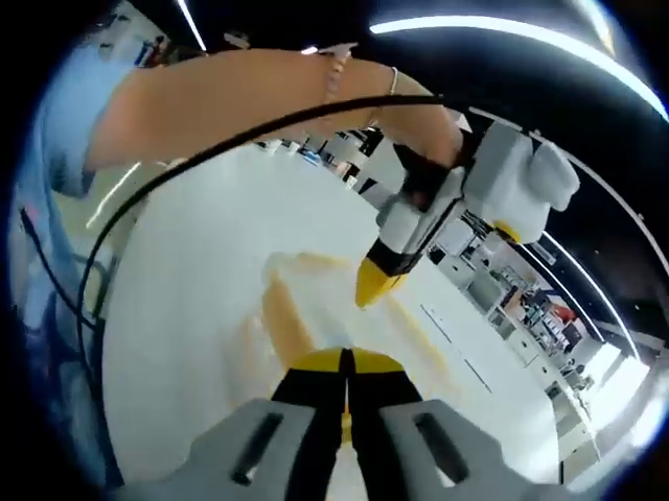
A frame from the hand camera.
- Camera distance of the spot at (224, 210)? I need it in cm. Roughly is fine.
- It's roughly 33 cm from the lens.
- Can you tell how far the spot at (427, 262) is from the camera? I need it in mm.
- Depth: 1032 mm.
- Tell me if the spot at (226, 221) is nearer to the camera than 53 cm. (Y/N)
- Y.
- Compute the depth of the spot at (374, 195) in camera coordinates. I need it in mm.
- Maybe 1927 mm.
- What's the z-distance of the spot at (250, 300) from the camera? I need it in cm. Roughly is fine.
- 22 cm, roughly.
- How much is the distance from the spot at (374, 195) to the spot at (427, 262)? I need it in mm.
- It comes to 1068 mm.
